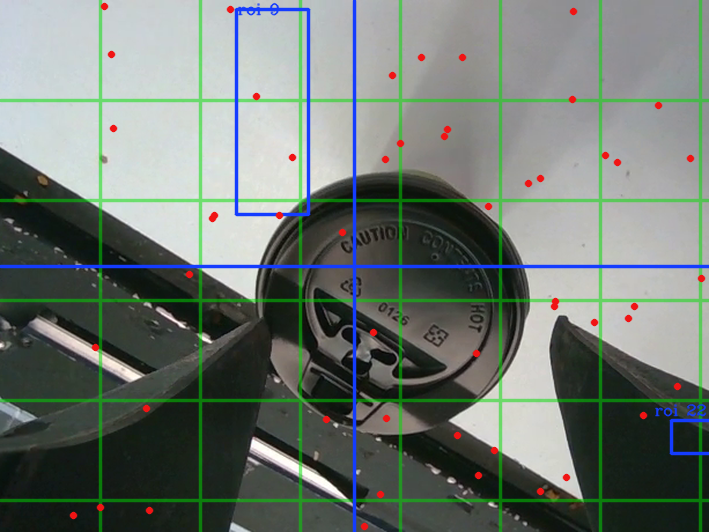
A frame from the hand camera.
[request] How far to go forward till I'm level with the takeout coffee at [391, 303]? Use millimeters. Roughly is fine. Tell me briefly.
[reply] Still 10 millimetres.
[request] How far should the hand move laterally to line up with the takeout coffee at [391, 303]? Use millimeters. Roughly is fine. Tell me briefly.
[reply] Around 5 millimetres to the left.
